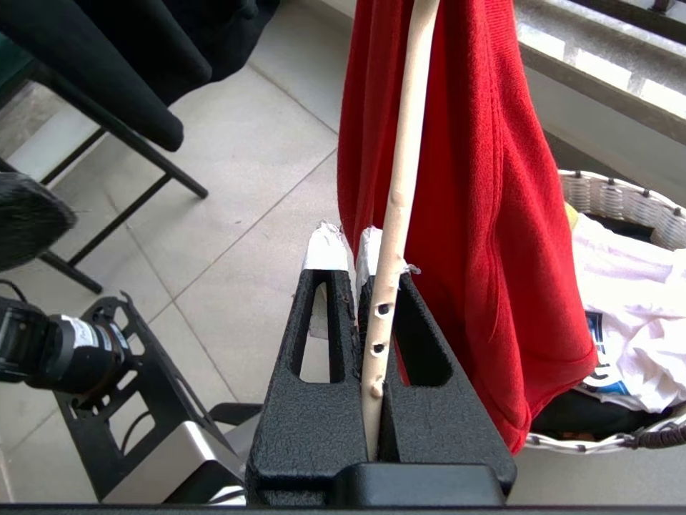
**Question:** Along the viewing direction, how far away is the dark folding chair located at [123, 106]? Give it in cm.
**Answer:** approximately 55.0cm

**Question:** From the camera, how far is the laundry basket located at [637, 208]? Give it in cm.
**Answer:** approximately 61.2cm

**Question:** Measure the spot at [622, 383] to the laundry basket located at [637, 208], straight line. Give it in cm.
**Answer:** approximately 23.3cm

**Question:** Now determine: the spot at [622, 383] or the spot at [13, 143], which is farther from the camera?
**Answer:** the spot at [13, 143]

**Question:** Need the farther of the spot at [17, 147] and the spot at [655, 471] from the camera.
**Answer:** the spot at [17, 147]

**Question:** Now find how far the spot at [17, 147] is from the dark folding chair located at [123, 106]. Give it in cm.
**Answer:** approximately 100.4cm

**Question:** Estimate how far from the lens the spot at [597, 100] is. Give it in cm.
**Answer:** approximately 77.3cm

